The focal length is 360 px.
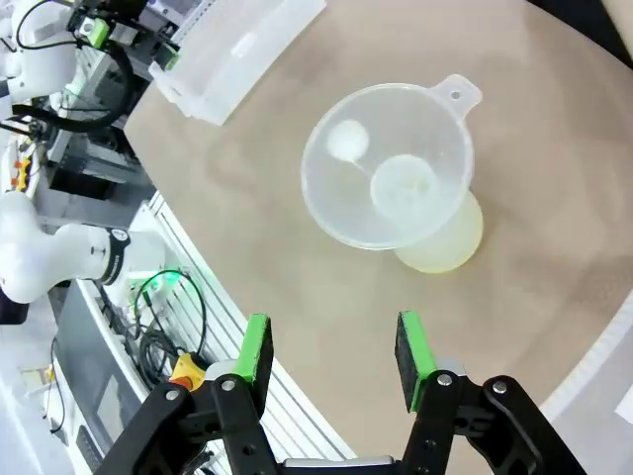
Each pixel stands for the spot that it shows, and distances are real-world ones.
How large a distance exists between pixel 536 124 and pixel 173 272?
0.727 meters

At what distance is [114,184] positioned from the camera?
2.261 metres

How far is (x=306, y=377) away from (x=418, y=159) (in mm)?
312

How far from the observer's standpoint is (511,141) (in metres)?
0.352

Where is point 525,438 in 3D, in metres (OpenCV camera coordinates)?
(0.055, 0.052, 0.074)

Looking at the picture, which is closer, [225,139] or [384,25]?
[384,25]

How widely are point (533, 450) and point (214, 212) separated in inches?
20.63

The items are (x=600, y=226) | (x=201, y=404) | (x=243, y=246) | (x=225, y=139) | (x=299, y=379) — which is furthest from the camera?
(x=225, y=139)

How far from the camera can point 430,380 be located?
0.101 metres

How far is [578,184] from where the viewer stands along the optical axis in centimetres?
31.4

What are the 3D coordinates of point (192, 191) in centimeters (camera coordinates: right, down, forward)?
(-21.0, -8.7, 56.5)

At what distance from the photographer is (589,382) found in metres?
0.281

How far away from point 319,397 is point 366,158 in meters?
0.310

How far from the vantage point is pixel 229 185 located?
527mm

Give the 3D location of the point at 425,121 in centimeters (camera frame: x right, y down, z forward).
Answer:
(6.5, -7.5, 20.2)

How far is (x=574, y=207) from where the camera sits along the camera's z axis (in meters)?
0.314

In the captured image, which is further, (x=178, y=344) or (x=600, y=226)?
(x=178, y=344)

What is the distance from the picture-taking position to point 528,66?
0.346 meters

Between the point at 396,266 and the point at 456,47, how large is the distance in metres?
0.295

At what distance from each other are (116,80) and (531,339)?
1791 millimetres

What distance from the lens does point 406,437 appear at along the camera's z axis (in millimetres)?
363

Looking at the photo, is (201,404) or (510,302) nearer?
(201,404)

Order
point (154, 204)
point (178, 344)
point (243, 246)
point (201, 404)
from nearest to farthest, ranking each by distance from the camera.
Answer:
point (201, 404) → point (243, 246) → point (178, 344) → point (154, 204)
